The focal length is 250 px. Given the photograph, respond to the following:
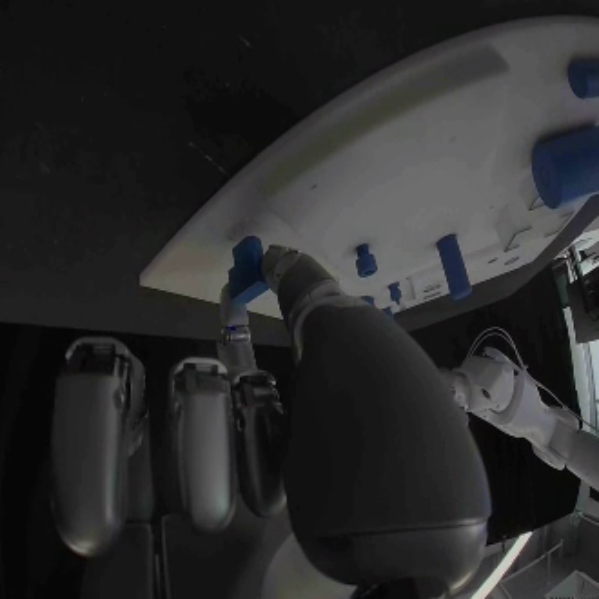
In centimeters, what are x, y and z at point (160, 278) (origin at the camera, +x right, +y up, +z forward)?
(-9.8, 1.4, 15.7)

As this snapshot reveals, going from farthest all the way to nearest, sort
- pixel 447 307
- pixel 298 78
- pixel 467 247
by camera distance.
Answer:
pixel 447 307 → pixel 467 247 → pixel 298 78

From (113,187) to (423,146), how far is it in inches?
5.40

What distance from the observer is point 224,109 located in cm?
8.3

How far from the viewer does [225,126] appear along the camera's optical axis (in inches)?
3.51

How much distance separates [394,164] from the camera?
3.77 inches

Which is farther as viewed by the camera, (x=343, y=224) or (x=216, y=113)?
(x=343, y=224)

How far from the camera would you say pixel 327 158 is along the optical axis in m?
0.089

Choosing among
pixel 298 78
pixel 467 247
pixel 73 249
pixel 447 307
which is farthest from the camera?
pixel 447 307

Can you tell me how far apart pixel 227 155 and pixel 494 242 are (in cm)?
27.2

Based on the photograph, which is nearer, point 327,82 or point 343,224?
point 327,82

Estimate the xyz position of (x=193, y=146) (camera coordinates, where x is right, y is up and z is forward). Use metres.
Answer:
(-0.044, 0.054, 0.092)

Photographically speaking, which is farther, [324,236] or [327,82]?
[324,236]

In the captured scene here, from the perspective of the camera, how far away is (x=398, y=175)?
102 millimetres

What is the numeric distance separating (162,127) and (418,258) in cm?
18.9

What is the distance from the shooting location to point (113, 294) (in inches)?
6.41

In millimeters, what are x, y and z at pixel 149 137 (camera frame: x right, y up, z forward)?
(-59, 55, 80)

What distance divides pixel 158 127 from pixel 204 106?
0.019 metres

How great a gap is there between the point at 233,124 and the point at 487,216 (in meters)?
0.204

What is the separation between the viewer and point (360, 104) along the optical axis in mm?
84

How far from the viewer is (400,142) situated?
0.085 metres

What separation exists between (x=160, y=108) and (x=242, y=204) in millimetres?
56

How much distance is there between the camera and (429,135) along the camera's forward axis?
0.083 m
